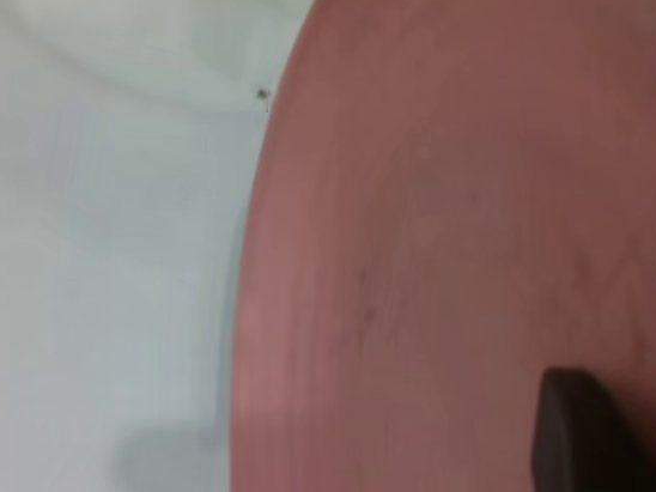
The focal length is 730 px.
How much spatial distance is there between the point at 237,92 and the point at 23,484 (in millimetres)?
194

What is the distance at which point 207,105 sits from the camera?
34.6 centimetres

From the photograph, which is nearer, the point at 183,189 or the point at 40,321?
the point at 40,321

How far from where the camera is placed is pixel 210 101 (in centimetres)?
34.7

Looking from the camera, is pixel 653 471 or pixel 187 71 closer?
pixel 653 471

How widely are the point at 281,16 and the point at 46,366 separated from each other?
0.200m

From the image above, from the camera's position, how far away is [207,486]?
0.308m

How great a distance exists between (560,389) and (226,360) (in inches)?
8.72

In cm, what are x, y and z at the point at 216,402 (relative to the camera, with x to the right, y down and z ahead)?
(-4.8, 6.8, 31.7)

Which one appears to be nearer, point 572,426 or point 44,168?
point 572,426

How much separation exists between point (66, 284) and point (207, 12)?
5.79 inches

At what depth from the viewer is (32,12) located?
0.334 m

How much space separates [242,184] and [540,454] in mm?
241

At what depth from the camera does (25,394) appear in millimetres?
297

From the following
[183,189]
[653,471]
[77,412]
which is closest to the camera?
[653,471]

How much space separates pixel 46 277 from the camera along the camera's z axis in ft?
1.016

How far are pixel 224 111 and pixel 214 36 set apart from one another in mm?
39

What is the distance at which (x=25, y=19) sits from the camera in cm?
33.2

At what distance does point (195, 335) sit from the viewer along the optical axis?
1.052ft

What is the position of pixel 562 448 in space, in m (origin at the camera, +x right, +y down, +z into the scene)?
(0.033, 0.029, 0.104)

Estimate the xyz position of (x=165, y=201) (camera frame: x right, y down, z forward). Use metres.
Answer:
(-0.073, -0.020, 0.331)

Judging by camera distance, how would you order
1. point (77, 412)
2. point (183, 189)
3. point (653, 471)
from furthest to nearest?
1. point (183, 189)
2. point (77, 412)
3. point (653, 471)

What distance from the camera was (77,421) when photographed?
30.0cm
